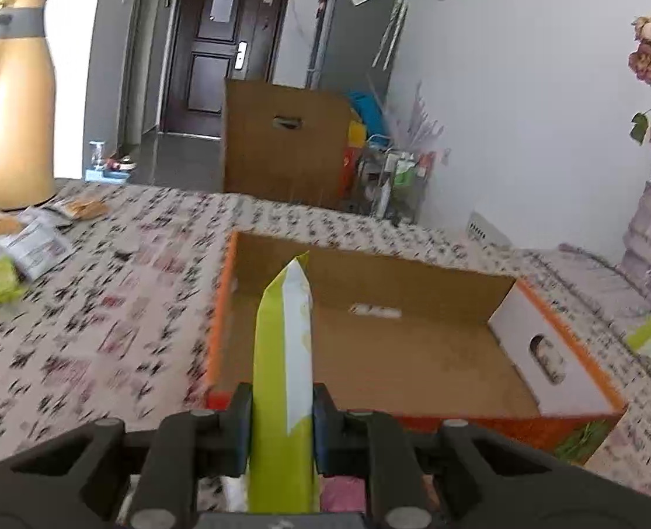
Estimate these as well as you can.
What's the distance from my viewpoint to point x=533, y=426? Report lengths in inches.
10.1 in.

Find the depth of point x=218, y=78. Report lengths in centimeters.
425.1 cm.

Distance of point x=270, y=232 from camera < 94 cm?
Yes.

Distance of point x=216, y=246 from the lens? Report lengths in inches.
20.7 in.

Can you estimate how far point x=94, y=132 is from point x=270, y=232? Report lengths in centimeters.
256.0 cm.

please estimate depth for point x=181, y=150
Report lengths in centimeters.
372.4 cm.

